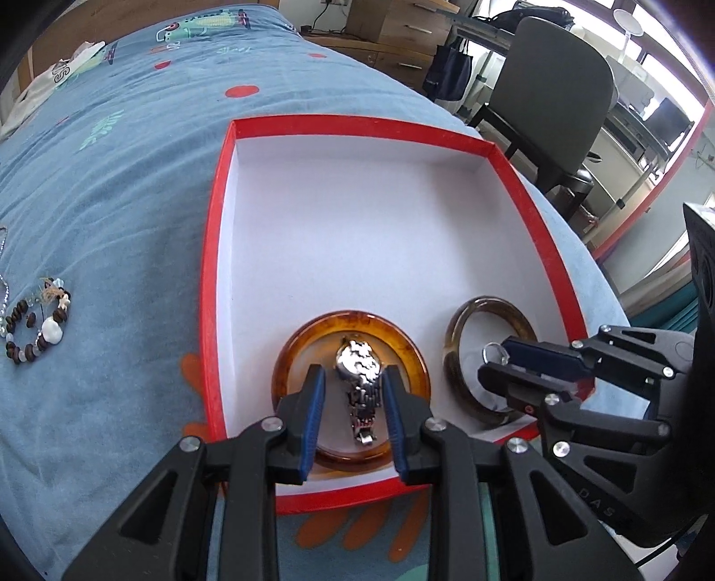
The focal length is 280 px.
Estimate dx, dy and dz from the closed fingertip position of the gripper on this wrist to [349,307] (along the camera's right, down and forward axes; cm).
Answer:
(-0.2, -3.1, 0.9)

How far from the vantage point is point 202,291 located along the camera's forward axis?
9.3 centimetres

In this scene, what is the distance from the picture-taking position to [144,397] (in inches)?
3.69

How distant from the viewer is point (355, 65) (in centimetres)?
39.9

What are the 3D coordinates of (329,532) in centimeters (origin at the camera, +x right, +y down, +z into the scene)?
(-1.1, 10.2, 8.9)

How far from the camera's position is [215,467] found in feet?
0.202

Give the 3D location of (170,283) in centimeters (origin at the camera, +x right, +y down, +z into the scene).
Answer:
(-9.7, -0.9, 12.2)

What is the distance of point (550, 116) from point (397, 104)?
65.8 cm

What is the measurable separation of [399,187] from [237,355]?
158 millimetres

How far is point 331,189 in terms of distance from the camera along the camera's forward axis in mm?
175

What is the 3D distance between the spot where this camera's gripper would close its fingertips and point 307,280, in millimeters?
53

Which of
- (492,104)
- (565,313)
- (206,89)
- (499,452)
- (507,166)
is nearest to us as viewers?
(499,452)

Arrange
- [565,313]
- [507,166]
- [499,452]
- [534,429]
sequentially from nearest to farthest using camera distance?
[499,452] → [534,429] → [565,313] → [507,166]

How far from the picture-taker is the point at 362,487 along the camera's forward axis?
8.2 centimetres

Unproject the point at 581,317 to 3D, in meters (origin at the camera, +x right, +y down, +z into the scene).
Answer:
(0.144, 0.010, 0.129)

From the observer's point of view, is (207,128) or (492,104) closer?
(207,128)

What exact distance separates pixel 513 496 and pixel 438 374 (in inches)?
3.37

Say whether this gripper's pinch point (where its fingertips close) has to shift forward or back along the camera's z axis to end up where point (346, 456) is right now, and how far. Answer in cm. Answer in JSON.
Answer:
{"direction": "back", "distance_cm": 2.7}

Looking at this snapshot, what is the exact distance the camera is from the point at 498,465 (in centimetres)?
6.1

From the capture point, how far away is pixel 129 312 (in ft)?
0.356

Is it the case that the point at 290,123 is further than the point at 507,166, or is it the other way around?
the point at 507,166

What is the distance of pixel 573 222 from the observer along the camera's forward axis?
36.53 inches

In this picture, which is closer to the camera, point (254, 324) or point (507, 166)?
point (254, 324)

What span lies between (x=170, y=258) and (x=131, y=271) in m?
0.027

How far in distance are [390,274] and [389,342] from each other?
0.143ft

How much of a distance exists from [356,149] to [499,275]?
13.5cm

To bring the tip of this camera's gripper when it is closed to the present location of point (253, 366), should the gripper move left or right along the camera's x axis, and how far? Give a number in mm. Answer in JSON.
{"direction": "left", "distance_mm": 45}
